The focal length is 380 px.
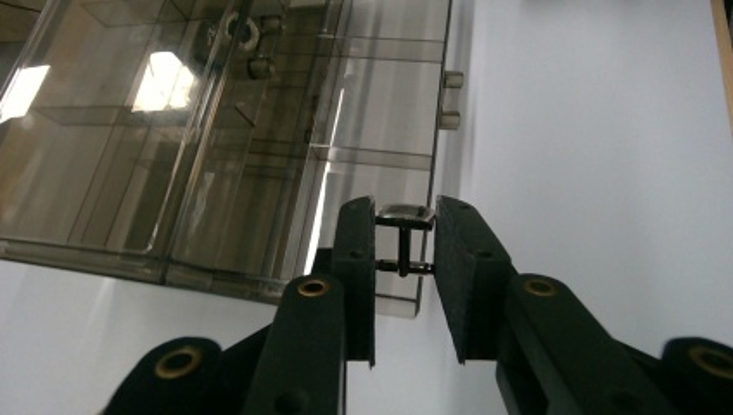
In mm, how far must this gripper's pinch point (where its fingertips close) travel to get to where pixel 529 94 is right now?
217

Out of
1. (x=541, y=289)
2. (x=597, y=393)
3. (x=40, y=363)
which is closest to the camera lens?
(x=597, y=393)

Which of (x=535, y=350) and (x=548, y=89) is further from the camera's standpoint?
(x=548, y=89)

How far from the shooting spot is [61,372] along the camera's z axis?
205mm

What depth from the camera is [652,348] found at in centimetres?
21.1

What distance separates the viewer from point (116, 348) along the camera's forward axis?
215mm

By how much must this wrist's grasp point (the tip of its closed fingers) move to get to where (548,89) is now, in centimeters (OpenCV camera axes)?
(12.5, -9.5, 16.2)

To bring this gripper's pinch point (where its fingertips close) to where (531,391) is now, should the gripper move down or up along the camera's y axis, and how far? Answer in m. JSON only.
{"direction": "down", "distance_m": 0.025}

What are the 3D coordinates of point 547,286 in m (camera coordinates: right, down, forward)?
(0.034, 0.015, 0.070)

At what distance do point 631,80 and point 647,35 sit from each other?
0.035 m

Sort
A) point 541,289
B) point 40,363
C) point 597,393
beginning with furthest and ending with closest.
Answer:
point 40,363, point 541,289, point 597,393

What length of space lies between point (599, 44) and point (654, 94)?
2.07 inches

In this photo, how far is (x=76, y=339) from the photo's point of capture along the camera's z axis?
21.7 cm

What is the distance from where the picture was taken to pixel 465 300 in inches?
3.11

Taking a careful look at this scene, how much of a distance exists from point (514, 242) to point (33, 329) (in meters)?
0.300

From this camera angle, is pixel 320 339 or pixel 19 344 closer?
pixel 320 339

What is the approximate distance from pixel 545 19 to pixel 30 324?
398 millimetres

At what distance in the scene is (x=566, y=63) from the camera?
0.904 ft

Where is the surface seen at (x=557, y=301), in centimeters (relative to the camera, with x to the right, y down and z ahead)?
(3.3, 1.6, 6.5)

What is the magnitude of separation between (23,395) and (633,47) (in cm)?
43.7

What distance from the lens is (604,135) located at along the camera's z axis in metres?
0.264

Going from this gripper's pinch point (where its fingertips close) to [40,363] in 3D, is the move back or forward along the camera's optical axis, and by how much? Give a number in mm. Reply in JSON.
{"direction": "forward", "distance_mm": 95}

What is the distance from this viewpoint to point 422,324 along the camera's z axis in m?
0.221

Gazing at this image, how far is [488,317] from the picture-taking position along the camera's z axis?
0.078 m

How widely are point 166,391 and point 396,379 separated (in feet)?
0.565

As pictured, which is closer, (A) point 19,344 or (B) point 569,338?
(B) point 569,338

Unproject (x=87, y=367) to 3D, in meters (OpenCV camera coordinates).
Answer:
(-0.156, 0.089, 0.208)
